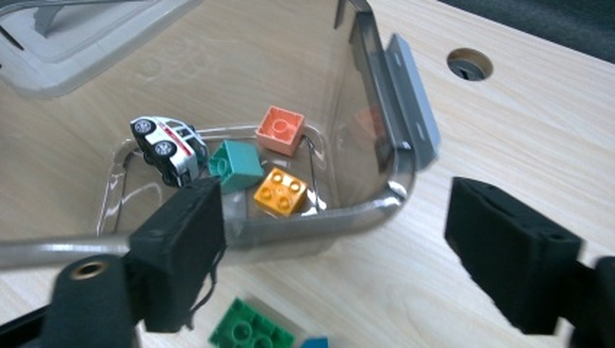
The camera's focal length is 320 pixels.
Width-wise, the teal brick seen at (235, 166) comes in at 1.7 in.
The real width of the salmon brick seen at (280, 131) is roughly 1.4 in.
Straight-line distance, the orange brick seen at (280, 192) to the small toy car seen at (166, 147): 3.6 in.
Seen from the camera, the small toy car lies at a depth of 9.3 in.
